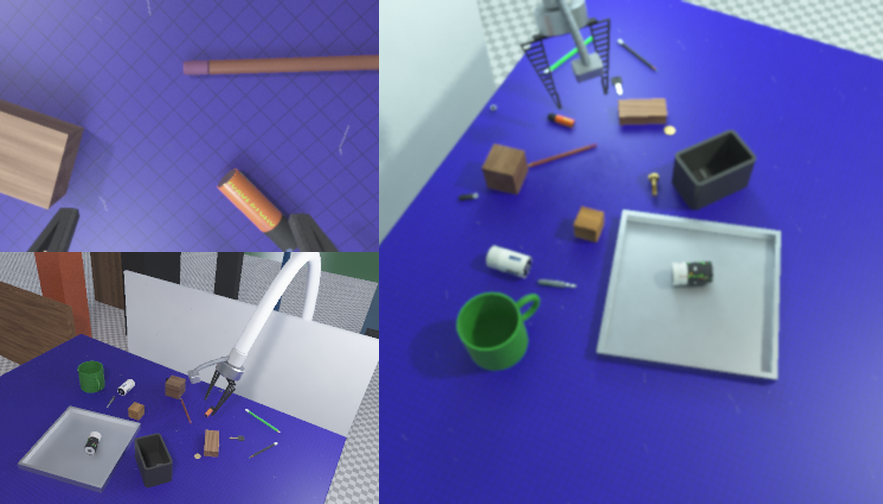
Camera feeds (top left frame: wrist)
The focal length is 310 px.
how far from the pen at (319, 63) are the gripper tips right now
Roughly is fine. 10 centimetres
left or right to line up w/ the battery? right
